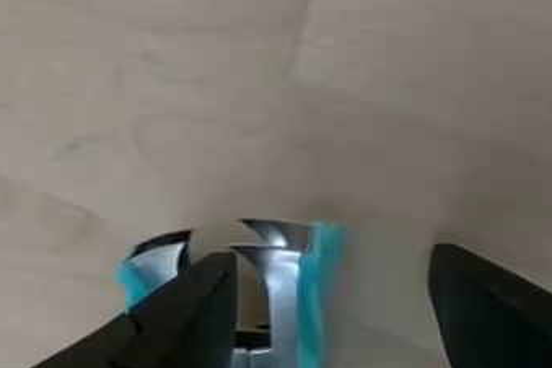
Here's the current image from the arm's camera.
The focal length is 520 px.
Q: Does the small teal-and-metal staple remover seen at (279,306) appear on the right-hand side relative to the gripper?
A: Nope.
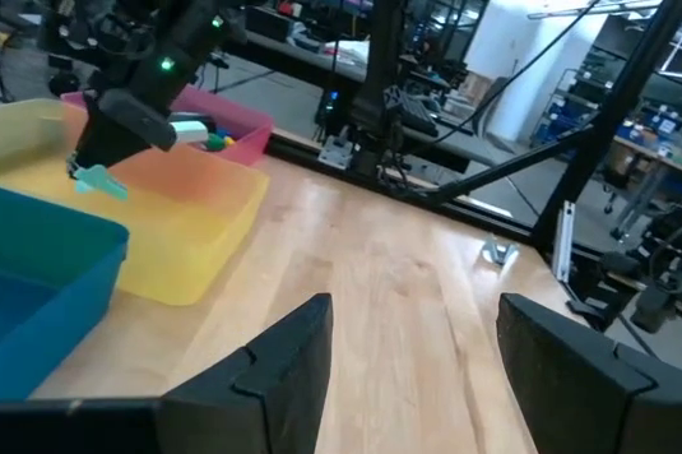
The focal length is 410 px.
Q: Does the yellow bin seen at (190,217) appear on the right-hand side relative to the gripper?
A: Nope.
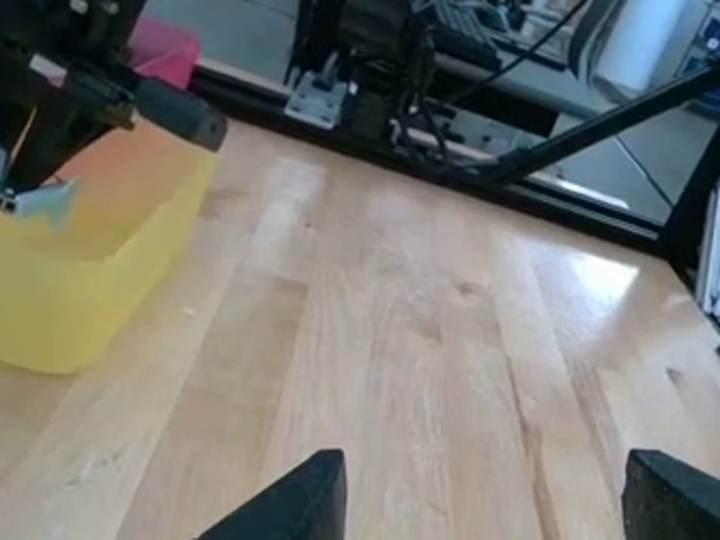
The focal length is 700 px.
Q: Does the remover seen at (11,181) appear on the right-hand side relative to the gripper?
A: Nope.
